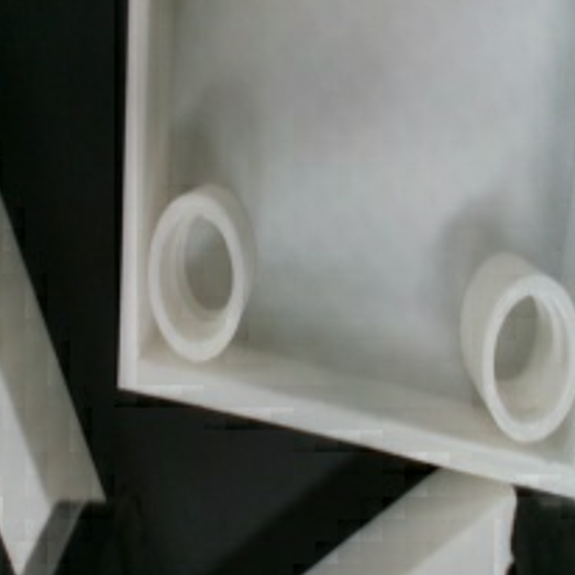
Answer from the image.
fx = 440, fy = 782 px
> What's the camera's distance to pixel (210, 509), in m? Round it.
about 0.19 m
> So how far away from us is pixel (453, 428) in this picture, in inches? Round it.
about 6 in
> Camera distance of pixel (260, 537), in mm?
about 187 mm
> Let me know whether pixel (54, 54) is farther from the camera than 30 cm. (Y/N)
N
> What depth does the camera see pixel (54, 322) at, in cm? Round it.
about 18 cm
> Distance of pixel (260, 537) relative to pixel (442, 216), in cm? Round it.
about 10 cm
